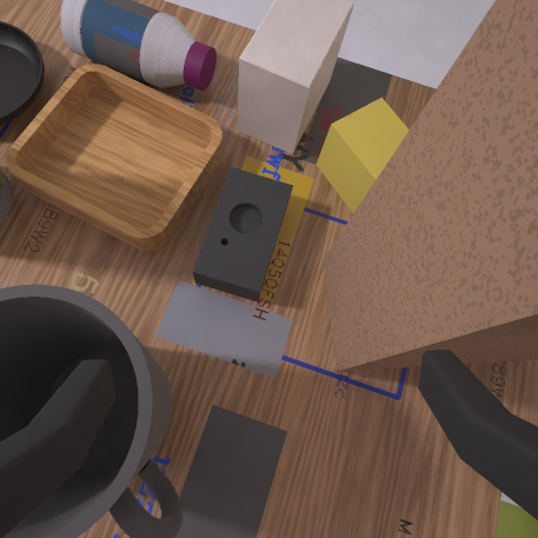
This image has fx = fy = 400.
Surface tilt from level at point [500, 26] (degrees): 90
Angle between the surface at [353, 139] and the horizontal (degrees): 1
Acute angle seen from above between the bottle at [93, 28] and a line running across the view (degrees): 22
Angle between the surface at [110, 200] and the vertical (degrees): 90
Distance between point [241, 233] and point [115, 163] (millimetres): 114
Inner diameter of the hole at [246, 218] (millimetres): 22
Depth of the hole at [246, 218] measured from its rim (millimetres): 6
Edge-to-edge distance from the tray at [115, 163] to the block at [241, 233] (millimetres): 15
